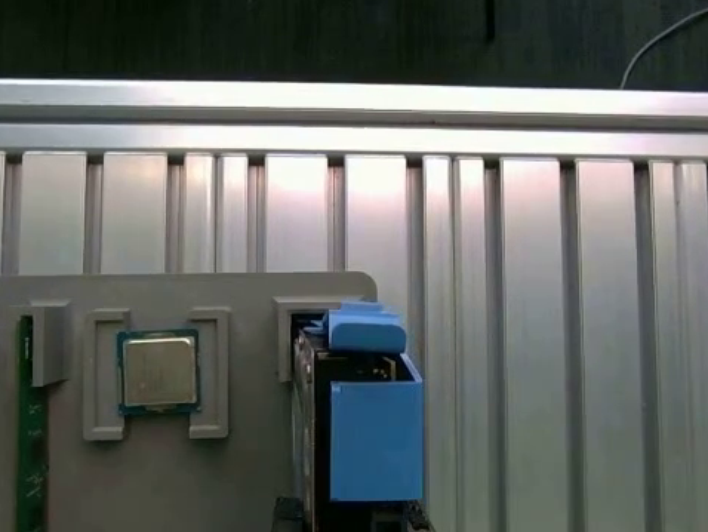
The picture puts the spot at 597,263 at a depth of 304 mm.
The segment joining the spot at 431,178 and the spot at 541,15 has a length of 1047 mm.
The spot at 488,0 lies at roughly 1139 mm from the camera.
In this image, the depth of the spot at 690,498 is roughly 300 mm.
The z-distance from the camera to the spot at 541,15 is 1181 mm.
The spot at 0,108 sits 273 mm from the camera.
